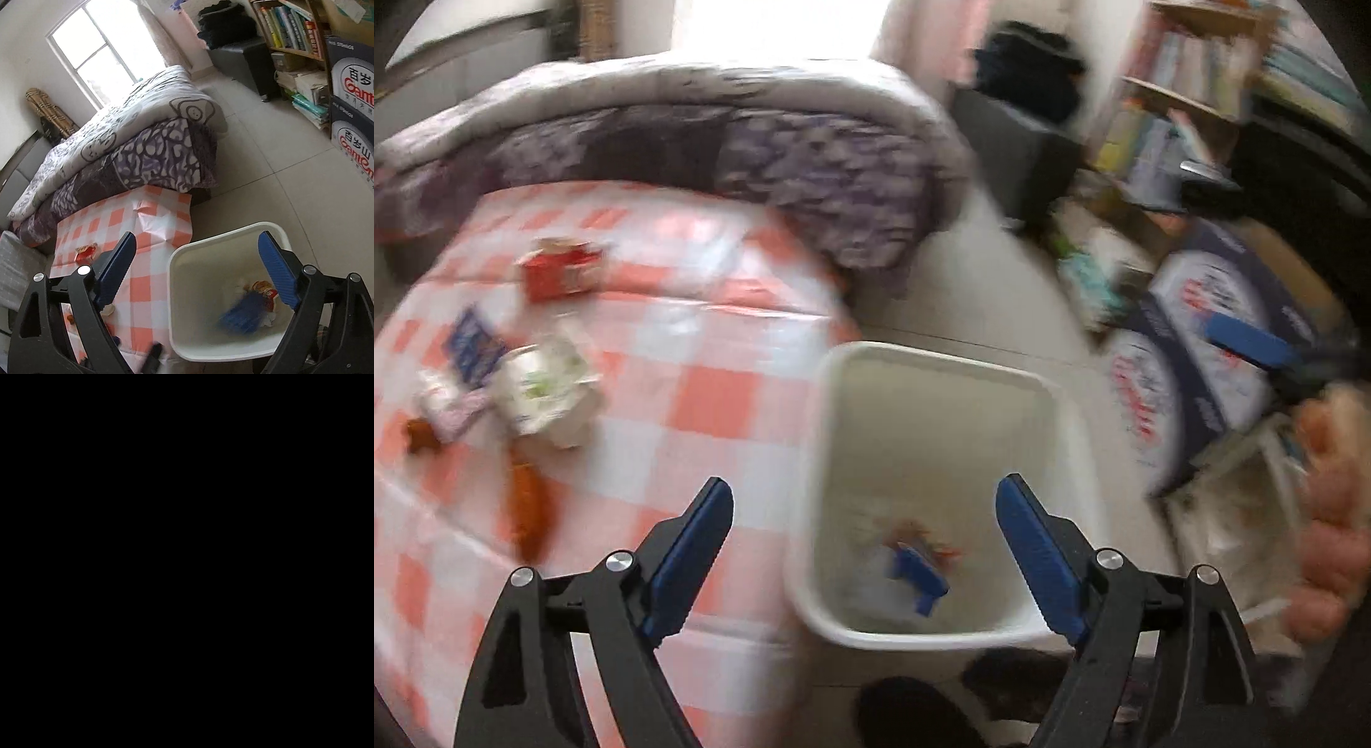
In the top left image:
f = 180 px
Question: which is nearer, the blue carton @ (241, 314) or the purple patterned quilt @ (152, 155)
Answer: the blue carton

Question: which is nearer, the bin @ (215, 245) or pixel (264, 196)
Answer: the bin @ (215, 245)

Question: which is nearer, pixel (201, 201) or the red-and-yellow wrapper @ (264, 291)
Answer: the red-and-yellow wrapper @ (264, 291)

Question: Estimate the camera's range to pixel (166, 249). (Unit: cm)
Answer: 34.5 centimetres

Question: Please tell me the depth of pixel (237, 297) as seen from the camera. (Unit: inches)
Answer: 15.1 inches

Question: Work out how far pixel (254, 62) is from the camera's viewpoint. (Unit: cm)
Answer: 75.0 centimetres

